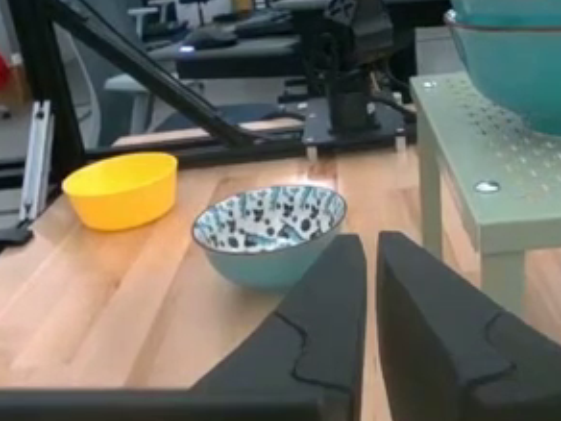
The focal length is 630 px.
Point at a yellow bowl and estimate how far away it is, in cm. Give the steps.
Location: (110, 202)
Edge pixels: (72, 204), (175, 181)
Span in the image = √((175 - 72)² + (204 - 181)²) = 106 px
Real span ≈ 10.3 cm
Distance from the camera = focal length × real span / span in the image = 630 × 10.3 / 106 = 61.2 cm
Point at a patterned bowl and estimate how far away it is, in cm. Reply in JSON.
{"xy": [264, 233], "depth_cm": 52.2}
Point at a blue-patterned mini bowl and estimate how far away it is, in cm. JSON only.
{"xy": [533, 6], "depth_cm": 23.7}
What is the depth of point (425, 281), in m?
0.083
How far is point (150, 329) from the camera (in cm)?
45.1
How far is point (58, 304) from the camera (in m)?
0.503
